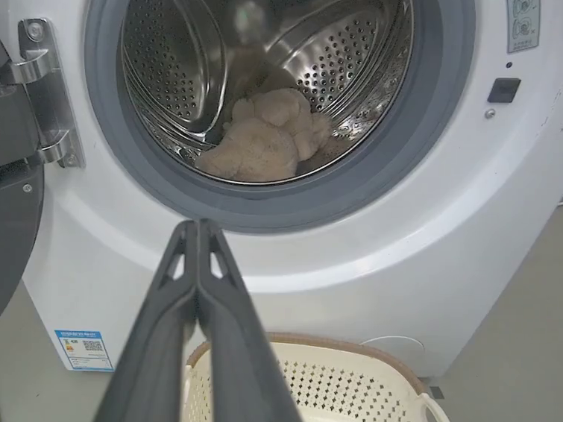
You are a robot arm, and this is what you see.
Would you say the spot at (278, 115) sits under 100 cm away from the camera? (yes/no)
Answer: Yes.
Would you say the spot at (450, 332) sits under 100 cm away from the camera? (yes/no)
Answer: Yes.
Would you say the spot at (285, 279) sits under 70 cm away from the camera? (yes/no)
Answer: Yes.
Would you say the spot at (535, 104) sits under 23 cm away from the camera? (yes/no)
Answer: No.
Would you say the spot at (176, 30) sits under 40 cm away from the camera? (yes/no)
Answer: No.
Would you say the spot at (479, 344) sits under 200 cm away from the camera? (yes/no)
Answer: Yes.
